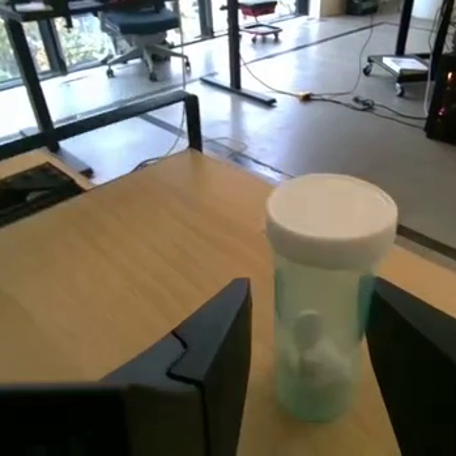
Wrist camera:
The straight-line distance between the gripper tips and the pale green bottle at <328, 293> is 2.5 centimeters.
